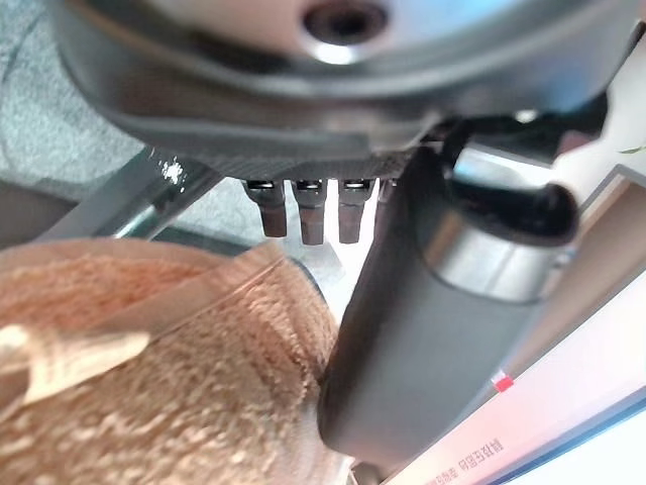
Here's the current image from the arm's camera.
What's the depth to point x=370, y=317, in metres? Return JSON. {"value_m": 0.069}
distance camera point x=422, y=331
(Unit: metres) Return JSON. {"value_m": 0.061}
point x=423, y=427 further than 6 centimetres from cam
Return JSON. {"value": true}
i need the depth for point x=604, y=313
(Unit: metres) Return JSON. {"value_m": 1.142}
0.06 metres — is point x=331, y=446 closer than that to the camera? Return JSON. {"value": false}
